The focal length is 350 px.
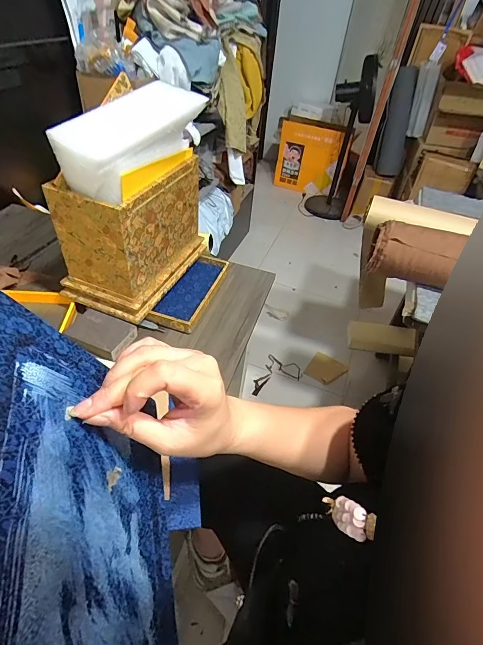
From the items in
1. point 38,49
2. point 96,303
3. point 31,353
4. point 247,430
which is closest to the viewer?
point 31,353

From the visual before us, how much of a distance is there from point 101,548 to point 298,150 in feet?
8.26

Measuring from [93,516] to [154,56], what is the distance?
1184 millimetres

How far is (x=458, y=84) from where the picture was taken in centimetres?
144.2

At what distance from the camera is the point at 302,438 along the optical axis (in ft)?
1.24

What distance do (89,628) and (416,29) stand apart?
201.7 centimetres

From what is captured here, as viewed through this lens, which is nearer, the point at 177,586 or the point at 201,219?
the point at 177,586

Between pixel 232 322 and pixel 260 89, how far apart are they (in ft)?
3.62

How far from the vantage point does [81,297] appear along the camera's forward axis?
2.047ft

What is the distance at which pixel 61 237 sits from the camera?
0.56 m

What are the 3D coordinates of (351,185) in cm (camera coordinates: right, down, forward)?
(68.1, -84.4, 218.0)

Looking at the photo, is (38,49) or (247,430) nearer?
(247,430)

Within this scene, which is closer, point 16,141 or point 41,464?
point 41,464

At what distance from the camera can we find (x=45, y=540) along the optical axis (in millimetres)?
188

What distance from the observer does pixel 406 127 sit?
6.561 ft

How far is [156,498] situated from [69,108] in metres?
1.17

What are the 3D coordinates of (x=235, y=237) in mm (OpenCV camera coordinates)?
(-35, -501, 2086)

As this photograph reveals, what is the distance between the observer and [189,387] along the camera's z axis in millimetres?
239

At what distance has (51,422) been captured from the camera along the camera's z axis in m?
0.22

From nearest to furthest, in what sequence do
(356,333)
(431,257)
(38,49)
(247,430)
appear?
(247,430) < (431,257) < (38,49) < (356,333)

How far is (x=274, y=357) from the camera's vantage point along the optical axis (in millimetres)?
1519

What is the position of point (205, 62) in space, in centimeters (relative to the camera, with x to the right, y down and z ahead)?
(-10.5, -76.6, 104.0)

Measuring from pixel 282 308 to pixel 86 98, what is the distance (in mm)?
1143
